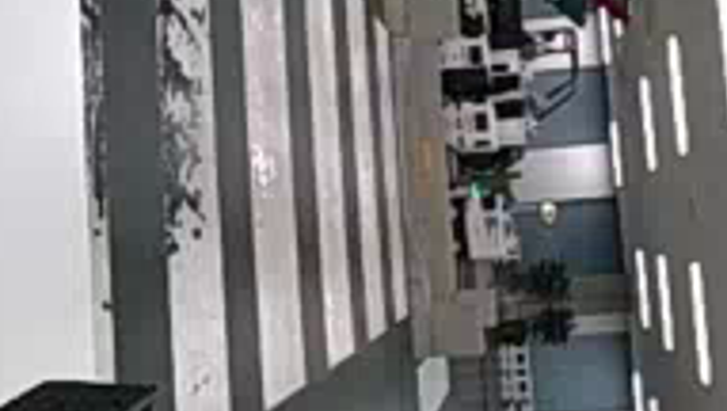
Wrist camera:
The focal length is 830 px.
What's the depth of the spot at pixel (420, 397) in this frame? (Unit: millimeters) That's 6774 mm.
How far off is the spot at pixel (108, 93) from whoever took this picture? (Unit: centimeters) It's roughly 220.7 cm from the lens.
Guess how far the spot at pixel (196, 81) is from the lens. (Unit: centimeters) Around 275.6 cm.
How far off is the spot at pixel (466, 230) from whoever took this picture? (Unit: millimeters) The depth is 9292 mm.
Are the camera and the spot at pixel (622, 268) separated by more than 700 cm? yes
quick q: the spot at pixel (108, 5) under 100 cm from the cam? no
